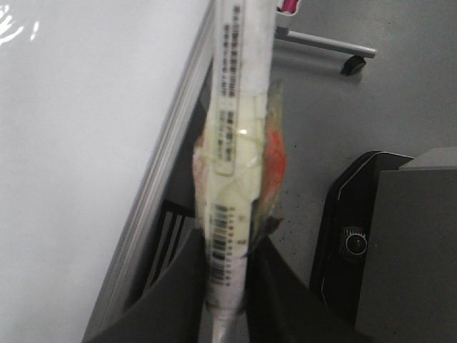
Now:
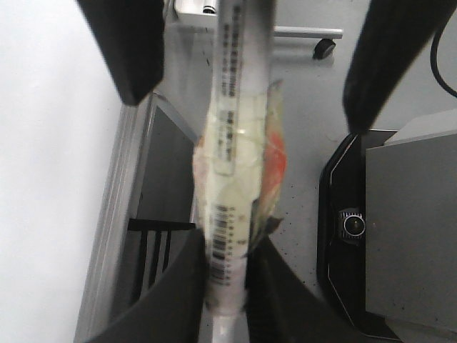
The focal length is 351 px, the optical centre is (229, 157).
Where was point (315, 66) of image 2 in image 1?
[341, 81]
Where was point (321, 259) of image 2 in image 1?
[316, 272]
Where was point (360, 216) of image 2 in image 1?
[363, 235]
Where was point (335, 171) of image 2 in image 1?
[345, 187]
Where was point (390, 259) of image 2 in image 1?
[388, 282]
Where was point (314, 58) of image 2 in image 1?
[342, 73]
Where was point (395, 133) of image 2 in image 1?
[411, 159]
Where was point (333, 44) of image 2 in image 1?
[364, 63]
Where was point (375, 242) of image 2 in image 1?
[375, 264]
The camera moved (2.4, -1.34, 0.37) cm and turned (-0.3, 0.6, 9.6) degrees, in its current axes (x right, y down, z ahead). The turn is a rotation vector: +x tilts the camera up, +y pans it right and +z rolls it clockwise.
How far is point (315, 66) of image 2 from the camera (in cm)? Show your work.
Same point in image 1: (341, 81)
Lens distortion: small
Without the rotation = (341, 81) rotated by (0.3, -0.6, -9.6) degrees = (323, 62)
Parallax in x = 323 - 315 = 8 px, too small to triangulate
Depth: about 112.8 cm
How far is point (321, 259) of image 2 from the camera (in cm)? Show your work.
Same point in image 1: (316, 272)
Lens distortion: small
Without the rotation = (316, 272) rotated by (0.3, -0.6, -9.6) degrees = (330, 254)
Parallax in x = 330 - 321 = 9 px, too small to triangulate
Depth: about 96.5 cm
